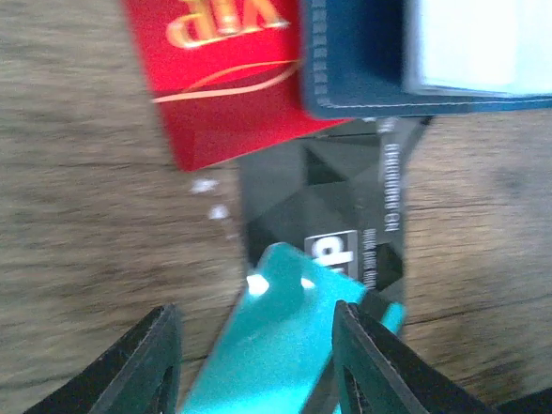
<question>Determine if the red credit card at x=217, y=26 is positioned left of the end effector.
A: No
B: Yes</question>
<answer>B</answer>
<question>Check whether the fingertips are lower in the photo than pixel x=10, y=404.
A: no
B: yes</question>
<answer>A</answer>
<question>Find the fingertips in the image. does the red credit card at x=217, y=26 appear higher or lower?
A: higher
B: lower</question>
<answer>A</answer>
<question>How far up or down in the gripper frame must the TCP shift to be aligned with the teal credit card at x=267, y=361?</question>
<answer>Down 19 mm</answer>
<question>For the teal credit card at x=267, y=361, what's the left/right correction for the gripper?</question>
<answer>Right 3 mm</answer>
